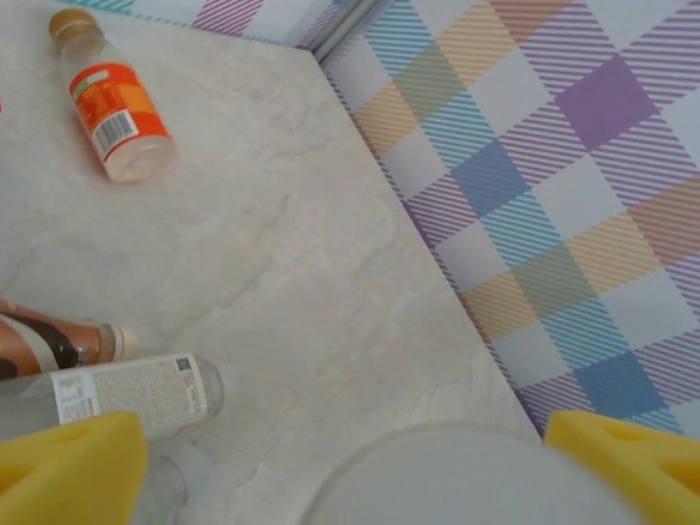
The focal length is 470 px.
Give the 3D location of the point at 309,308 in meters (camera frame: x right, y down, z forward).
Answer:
(-0.042, 0.047, 0.486)

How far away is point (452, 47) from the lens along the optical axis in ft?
2.250

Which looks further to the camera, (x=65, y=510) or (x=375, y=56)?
(x=375, y=56)

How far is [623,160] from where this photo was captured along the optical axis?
60.6 centimetres

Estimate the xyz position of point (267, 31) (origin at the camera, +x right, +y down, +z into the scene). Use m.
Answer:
(-0.120, -0.336, 0.676)

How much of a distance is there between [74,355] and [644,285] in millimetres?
654

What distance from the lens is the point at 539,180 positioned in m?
0.665

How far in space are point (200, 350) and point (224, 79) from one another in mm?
351

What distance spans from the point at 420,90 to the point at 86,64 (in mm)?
491

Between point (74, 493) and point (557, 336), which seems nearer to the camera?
point (74, 493)

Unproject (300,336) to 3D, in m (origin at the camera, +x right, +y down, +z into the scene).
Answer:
(-0.049, 0.072, 0.460)

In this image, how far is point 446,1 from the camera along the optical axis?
2.214ft

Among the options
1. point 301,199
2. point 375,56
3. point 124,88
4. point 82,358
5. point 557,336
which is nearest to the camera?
point 82,358

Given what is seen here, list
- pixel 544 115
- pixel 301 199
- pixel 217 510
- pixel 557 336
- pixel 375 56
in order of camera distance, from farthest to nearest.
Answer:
pixel 375 56 → pixel 557 336 → pixel 544 115 → pixel 301 199 → pixel 217 510

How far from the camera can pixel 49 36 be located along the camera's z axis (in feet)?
1.353

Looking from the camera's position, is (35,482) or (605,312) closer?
(35,482)

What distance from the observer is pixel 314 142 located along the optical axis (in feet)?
2.107

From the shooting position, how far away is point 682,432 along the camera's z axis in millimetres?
640

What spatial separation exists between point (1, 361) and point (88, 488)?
0.214 metres

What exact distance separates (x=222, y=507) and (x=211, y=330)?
135mm

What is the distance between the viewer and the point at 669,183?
0.586m

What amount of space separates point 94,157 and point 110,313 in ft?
0.462

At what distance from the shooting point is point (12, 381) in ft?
0.750
